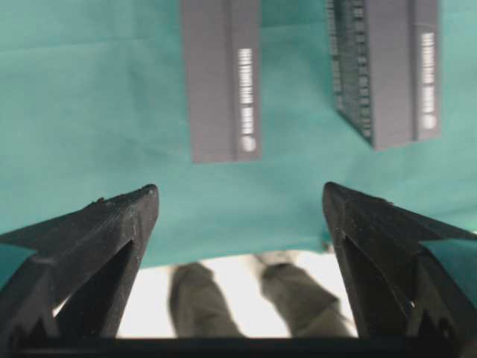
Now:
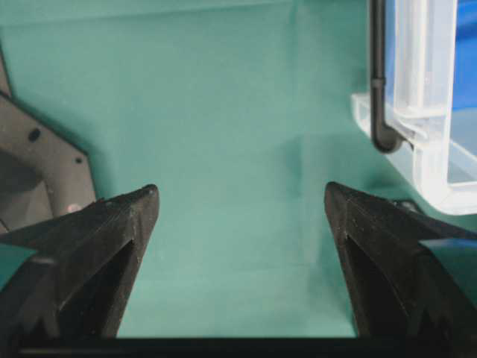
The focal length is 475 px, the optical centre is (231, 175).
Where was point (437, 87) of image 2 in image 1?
out of view
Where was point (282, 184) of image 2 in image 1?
out of view
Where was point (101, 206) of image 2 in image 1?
on the gripper
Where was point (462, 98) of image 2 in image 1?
out of view
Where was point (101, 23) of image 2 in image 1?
out of view
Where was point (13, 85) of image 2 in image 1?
out of view
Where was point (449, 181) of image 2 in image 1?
out of view
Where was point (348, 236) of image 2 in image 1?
on the gripper
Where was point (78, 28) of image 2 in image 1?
out of view
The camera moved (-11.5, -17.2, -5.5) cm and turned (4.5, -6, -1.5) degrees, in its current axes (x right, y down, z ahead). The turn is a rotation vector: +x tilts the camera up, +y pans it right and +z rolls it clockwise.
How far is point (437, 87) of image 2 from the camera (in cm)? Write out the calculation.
Match in image 1: out of view, so can't triangulate
Estimated depth ≈ 24.2 cm
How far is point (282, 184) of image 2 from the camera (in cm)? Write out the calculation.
Match in image 1: out of view, so can't triangulate
Estimated depth ≈ 43.5 cm
